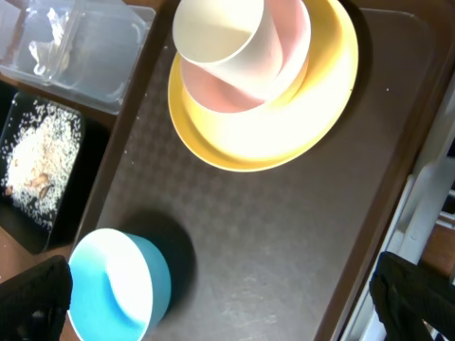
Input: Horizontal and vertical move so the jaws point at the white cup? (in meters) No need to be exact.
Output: 0.00 m to the right and 0.07 m up.
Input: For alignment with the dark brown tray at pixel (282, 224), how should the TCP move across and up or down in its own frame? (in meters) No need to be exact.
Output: 0.06 m to the right and 0.09 m down.
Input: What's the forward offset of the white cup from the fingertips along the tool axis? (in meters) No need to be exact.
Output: 0.18 m.
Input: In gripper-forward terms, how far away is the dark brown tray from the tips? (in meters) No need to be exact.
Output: 0.16 m.
